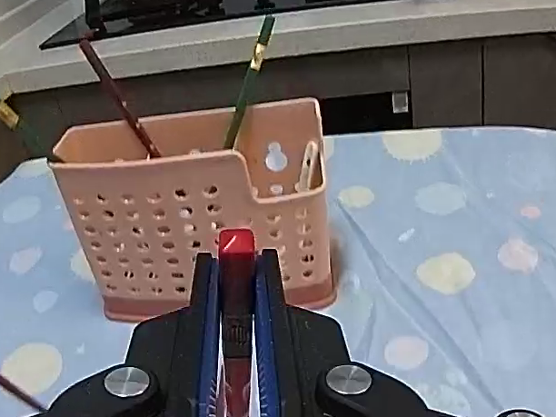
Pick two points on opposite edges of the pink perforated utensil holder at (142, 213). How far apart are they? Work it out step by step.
Real size ~ 17.7 cm
Edge pixels: (73, 225), (325, 202)
Size in pixels = sqrt((325 - 73)**2 + (225 - 202)**2) = 253 px
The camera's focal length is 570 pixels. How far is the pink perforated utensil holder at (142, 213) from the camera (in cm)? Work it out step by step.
Distance = focal length * real size / size in pixels = 570 * 17.7 / 253 = 39.9 cm
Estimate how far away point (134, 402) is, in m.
0.073
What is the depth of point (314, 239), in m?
0.382
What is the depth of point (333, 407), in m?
0.075
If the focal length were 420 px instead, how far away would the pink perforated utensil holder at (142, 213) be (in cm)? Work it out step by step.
Distance = focal length * real size / size in pixels = 420 * 17.7 / 253 = 29.4 cm
